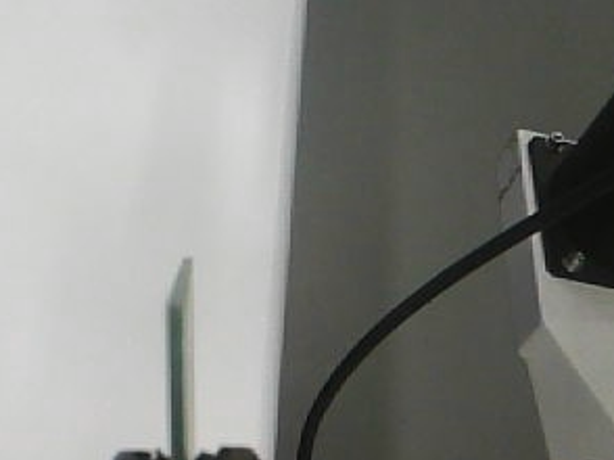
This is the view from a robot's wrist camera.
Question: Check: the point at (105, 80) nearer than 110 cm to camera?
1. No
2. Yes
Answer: 2

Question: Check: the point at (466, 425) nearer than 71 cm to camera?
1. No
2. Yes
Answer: 1

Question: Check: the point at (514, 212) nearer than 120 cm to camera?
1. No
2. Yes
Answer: 2

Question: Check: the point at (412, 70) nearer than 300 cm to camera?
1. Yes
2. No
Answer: 1

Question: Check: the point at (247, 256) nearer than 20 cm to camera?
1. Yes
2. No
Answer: 2

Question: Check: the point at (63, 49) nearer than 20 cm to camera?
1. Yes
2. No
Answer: 2

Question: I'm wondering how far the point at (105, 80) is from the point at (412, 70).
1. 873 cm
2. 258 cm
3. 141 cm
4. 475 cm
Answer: 3

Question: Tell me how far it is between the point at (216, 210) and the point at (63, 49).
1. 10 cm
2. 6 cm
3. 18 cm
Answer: 1

